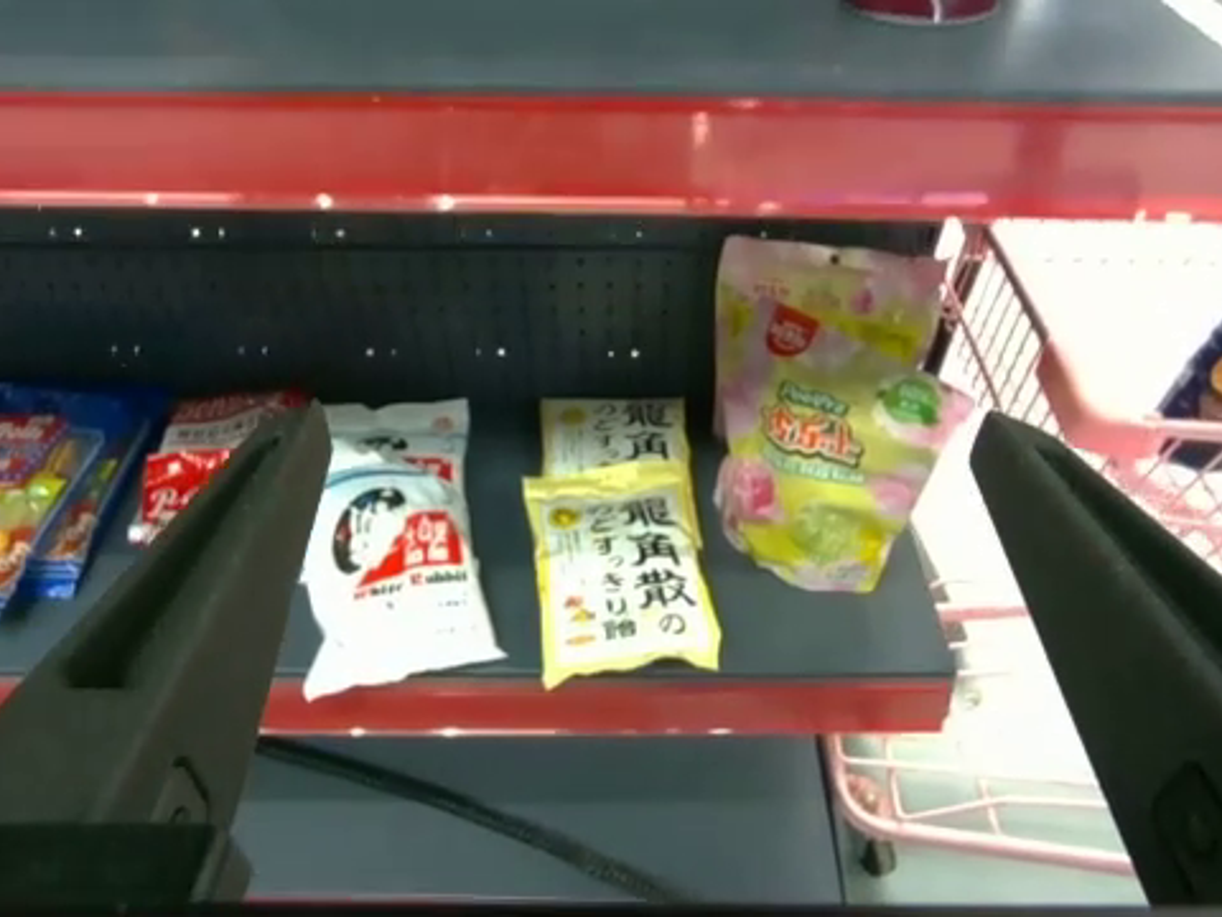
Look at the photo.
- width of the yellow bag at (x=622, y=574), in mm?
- approx. 118 millimeters
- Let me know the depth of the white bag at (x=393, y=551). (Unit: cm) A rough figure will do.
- approx. 61 centimeters
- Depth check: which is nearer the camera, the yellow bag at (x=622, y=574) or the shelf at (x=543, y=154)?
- the shelf
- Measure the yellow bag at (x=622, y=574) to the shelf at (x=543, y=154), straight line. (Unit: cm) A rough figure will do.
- approx. 37 centimeters
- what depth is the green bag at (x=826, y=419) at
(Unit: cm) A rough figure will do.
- approx. 56 centimeters
